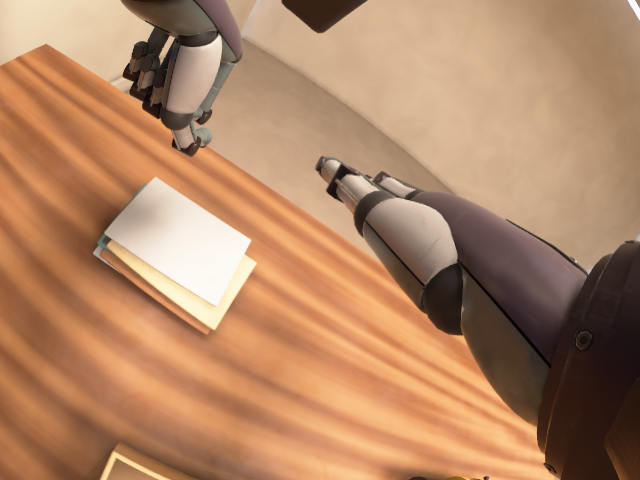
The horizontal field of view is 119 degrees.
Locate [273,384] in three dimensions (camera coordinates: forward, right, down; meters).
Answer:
(0.281, -0.046, 0.144)

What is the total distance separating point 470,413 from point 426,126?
103.00 inches

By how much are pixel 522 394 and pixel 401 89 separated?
276.3 centimetres

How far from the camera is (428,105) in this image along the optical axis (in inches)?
94.61

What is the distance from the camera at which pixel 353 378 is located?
1.091 ft

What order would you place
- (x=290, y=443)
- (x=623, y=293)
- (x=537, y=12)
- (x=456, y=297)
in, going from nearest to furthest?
(x=623, y=293) → (x=456, y=297) → (x=290, y=443) → (x=537, y=12)

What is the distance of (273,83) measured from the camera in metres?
2.152

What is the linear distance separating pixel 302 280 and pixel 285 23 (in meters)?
2.668

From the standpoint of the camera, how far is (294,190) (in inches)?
64.41

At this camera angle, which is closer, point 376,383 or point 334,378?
point 334,378

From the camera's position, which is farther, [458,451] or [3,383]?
[458,451]

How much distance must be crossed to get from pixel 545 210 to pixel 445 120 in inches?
60.33

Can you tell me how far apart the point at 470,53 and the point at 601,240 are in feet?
9.061

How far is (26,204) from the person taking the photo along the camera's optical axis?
0.215 metres

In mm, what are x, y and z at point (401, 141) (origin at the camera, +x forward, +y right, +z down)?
(2723, 768, -928)

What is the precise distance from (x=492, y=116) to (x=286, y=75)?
72.38 inches

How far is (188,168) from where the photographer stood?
36.0cm

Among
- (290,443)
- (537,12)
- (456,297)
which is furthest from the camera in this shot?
(537,12)

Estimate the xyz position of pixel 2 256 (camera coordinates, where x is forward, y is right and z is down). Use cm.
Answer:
(18.0, -30.4, 1.6)

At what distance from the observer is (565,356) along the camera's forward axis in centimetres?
4.2

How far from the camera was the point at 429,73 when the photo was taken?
2.202 meters

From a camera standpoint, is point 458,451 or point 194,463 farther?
point 458,451

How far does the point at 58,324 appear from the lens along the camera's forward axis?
7.61 inches
